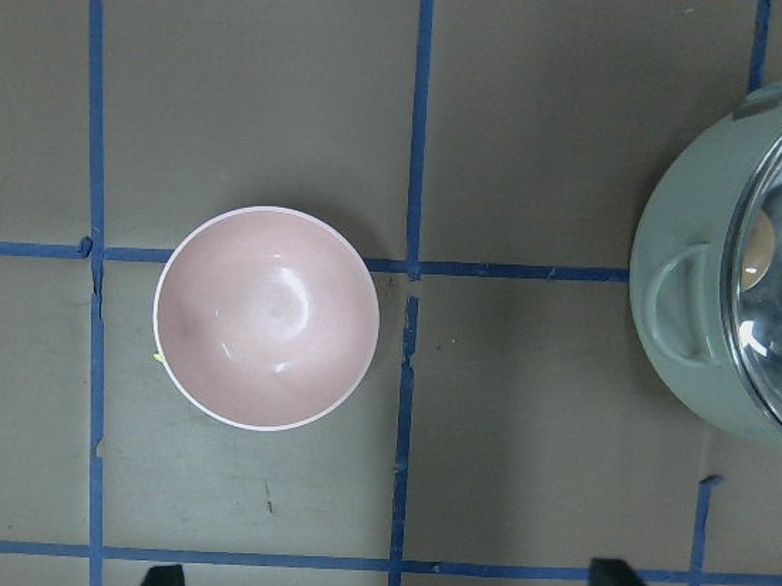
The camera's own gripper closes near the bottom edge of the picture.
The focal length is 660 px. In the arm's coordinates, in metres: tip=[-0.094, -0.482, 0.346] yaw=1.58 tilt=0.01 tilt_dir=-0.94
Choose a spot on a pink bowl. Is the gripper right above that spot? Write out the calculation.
Pink bowl: at (265, 305)
Spot straight below the gripper: (354, 380)
Error right in the picture ≈ -0.066 m
Error up in the picture ≈ 0.049 m
Picture right, in the arm's axes = (cos(yaw), sin(yaw)) = (cos(1.58), sin(1.58)) = (-0.009, 1.000)
Picture up, in the arm's axes = (-sin(yaw), cos(yaw)) = (-1.000, -0.009)
Move = error right * picture right + error up * picture up = -0.066 * (-0.009, 1.000) + 0.049 * (-1.000, -0.009) = (-0.048, -0.066) m
New position = tip + move = (-0.094, -0.482) + (-0.048, -0.066) = (-0.142, -0.548) m
Length of the move = sqrt((-0.048)^2 + (-0.066)^2) = 0.082 m
Lined up (within 0.02 m)? 0.082 >= 0.02, so no
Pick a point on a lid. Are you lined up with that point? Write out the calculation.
Lid: at (758, 270)
Spot straight below the gripper: (354, 380)
Error right in the picture ≈ 0.270 m
Error up in the picture ≈ 0.072 m
Picture right, in the arm's axes = (cos(yaw), sin(yaw)) = (cos(1.58), sin(1.58)) = (-0.009, 1.000)
Picture up, in the arm's axes = (-sin(yaw), cos(yaw)) = (-1.000, -0.009)
Move = error right * picture right + error up * picture up = 0.270 * (-0.009, 1.000) + 0.072 * (-1.000, -0.009) = (-0.074, 0.269) m
New position = tip + move = (-0.094, -0.482) + (-0.074, 0.269) = (-0.168, -0.213) m
Length of the move = sqrt((-0.074)^2 + 0.269^2) = 0.279 m
Lined up (within 0.02 m)? 0.279 >= 0.02, so no
